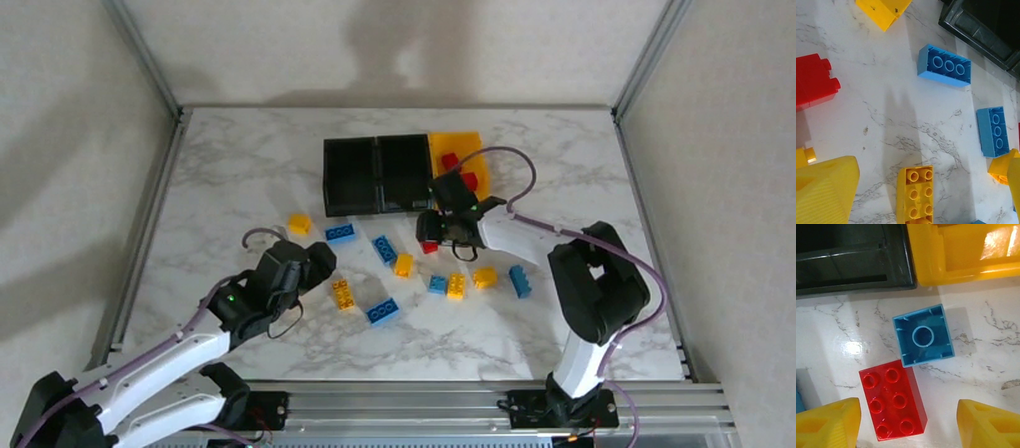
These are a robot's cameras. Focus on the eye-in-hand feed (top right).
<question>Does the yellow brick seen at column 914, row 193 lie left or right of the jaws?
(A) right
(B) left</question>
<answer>(B) left</answer>
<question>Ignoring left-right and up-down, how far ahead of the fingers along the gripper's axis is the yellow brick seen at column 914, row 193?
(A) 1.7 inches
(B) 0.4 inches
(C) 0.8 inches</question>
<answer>(A) 1.7 inches</answer>
